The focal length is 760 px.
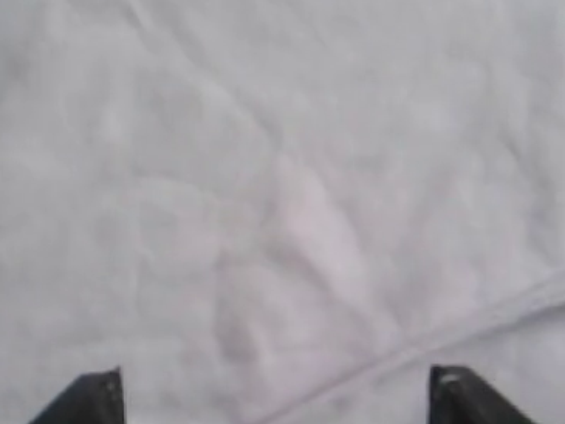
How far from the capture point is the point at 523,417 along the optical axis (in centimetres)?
9.8

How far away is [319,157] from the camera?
216mm

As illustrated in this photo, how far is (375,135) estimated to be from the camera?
21.9 cm

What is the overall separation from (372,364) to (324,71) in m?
0.09

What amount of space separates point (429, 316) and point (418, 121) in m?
0.06

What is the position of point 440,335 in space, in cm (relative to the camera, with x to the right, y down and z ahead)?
(4.8, 3.8, 23.3)

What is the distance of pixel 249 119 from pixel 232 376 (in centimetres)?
7.4

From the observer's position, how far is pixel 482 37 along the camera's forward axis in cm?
22.2

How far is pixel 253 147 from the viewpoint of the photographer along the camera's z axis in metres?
0.21

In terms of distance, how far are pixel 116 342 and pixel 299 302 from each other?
53 millimetres

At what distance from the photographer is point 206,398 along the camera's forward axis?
219 millimetres

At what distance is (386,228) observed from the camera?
0.22 meters

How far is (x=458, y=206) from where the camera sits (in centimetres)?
22.8

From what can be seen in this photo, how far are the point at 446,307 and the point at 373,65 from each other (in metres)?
0.08

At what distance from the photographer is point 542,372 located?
0.24m

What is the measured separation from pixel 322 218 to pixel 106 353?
0.234 feet

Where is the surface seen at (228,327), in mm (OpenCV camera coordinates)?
(-16, 33, 217)

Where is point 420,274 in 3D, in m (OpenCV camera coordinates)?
(0.041, 0.019, 0.228)
